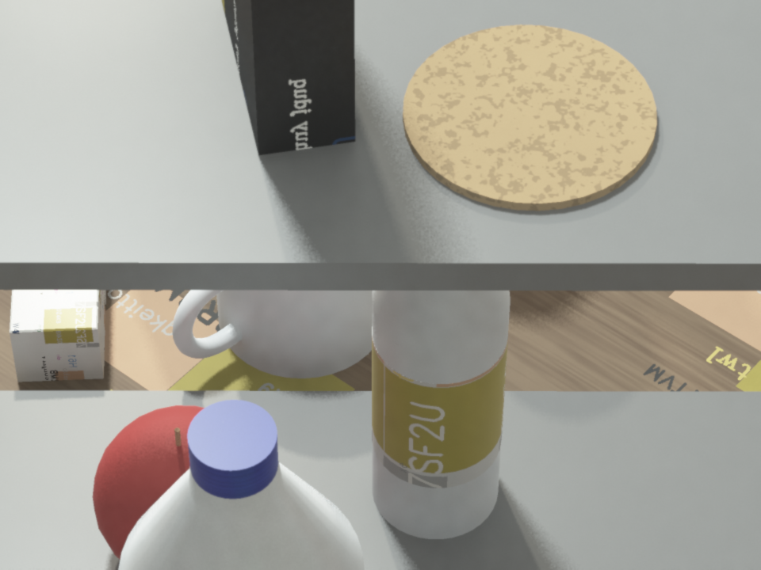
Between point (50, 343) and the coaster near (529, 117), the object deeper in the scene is point (50, 343).
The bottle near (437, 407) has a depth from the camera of one hundred ten centimetres.
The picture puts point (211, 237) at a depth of ninety-two centimetres.
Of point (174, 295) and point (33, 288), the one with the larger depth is point (174, 295).
